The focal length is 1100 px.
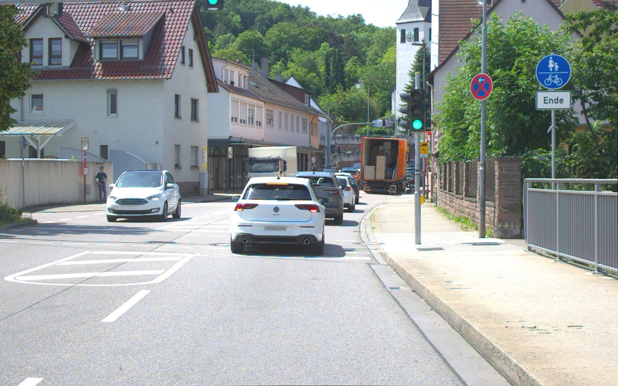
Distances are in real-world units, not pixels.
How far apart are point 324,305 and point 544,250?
762 cm

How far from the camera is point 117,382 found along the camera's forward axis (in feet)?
26.4

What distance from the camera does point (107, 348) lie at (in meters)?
9.47

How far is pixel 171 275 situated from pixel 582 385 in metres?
9.54

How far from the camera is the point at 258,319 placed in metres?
11.6

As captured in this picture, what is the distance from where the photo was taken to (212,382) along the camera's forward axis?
26.6ft

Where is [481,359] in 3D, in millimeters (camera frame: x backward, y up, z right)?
(-9283, -1424, 1465)

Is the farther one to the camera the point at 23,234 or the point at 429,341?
the point at 23,234

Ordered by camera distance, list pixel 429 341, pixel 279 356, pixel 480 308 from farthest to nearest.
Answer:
pixel 480 308 → pixel 429 341 → pixel 279 356

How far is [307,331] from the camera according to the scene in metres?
10.8

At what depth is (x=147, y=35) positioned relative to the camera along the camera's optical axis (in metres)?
62.9

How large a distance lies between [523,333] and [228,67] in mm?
68681

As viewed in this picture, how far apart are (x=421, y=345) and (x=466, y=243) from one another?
13.4 metres

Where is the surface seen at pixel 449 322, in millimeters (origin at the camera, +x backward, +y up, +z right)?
(-11683, -1407, 1505)

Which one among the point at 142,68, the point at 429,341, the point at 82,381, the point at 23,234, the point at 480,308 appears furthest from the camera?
the point at 142,68

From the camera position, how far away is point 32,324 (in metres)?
10.8

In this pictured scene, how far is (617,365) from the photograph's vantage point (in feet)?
26.4

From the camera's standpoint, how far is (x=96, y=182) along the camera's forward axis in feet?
168

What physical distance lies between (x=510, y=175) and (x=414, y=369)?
51.1ft

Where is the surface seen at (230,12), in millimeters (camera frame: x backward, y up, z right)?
(-23690, 3777, -1630)

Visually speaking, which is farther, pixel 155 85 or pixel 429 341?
pixel 155 85

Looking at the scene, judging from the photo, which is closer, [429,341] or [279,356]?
[279,356]

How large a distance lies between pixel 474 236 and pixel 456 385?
17.7 meters
